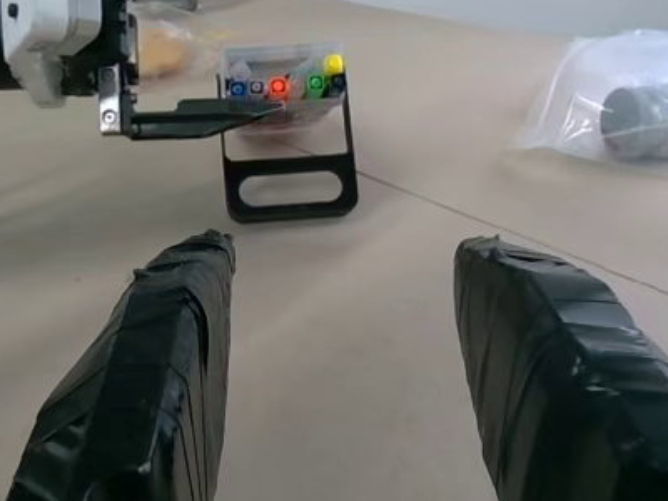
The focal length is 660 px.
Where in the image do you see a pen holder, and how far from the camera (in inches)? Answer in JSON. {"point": [288, 131], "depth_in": 15}
